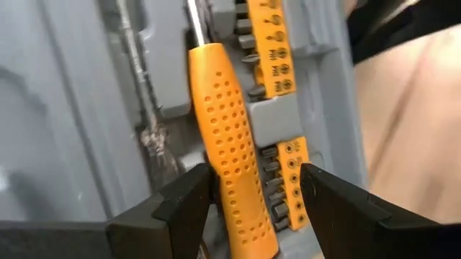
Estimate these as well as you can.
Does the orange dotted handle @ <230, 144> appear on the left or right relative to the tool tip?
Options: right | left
left
